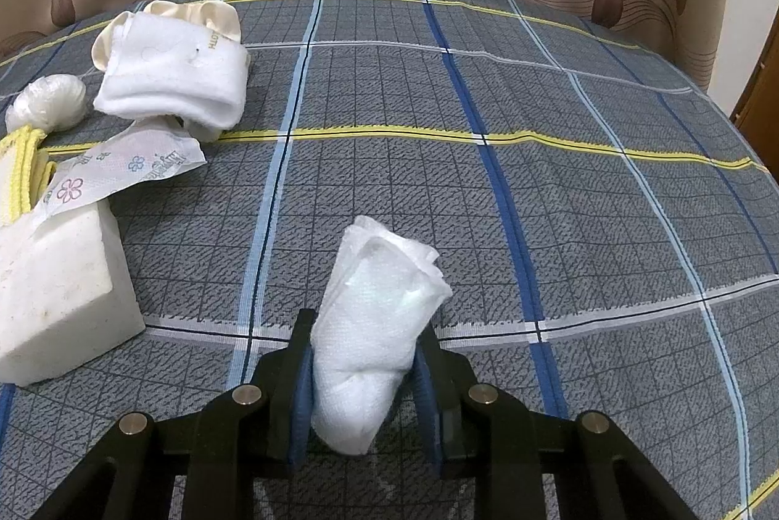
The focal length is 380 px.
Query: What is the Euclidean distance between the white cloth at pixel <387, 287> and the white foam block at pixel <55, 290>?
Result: 4.3 inches
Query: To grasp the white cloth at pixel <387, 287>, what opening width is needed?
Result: 1.1 inches
